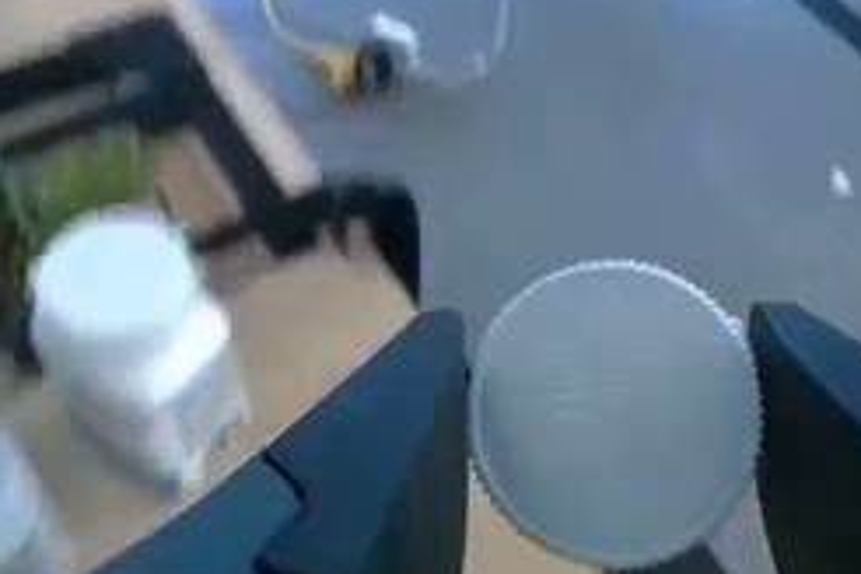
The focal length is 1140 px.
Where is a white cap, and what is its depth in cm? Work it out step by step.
Location: (603, 414)
Opposite edges: (616, 260), (616, 568)
Apparent size = 568 − 260 = 308 px
Real size ≈ 2.7 cm
Distance from the camera = focal length × real size ÷ apparent size = 1140 × 2.7 ÷ 308 = 10.0 cm
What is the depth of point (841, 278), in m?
1.686
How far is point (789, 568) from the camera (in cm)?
9.2
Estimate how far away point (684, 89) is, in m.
1.937
